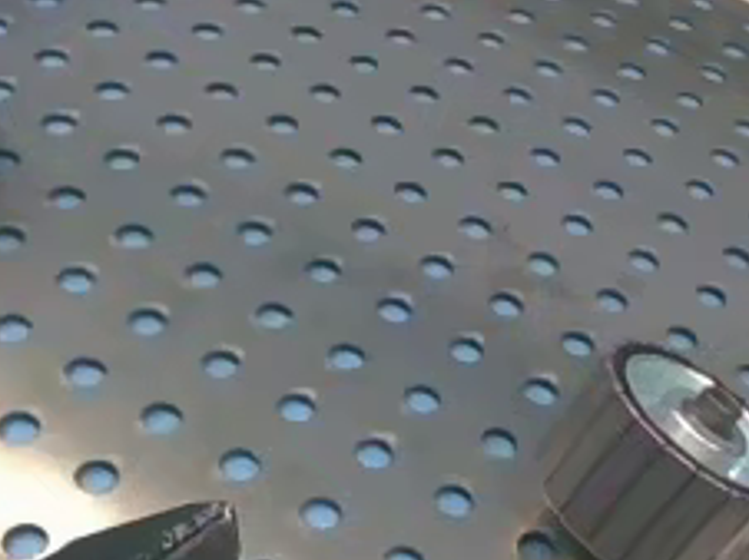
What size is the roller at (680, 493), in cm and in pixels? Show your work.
True span ~ 3.7 cm
Edge pixels: (577, 395), (740, 550)
Span in pixels = sqrt((740 - 577)**2 + (550 - 395)**2) = 225 px
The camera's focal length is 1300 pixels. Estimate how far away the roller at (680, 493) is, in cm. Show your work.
Distance = focal length * true span / span in pixels = 1300 * 3.7 / 225 = 21.4 cm
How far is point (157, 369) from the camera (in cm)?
22.9
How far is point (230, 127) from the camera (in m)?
0.28
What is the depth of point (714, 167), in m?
0.31
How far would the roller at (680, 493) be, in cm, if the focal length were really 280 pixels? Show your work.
Distance = focal length * true span / span in pixels = 280 * 3.7 / 225 = 4.6 cm
